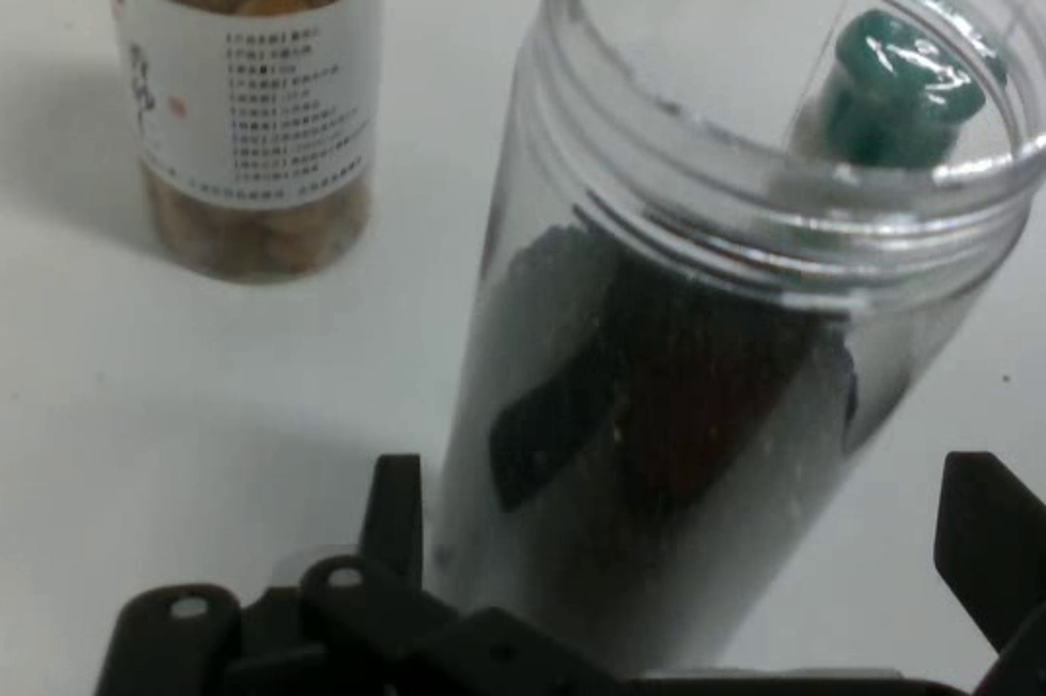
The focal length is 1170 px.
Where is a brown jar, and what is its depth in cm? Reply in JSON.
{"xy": [247, 67], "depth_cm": 26.4}
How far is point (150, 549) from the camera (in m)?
0.275
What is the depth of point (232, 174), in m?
0.291
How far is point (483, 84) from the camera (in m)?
0.386
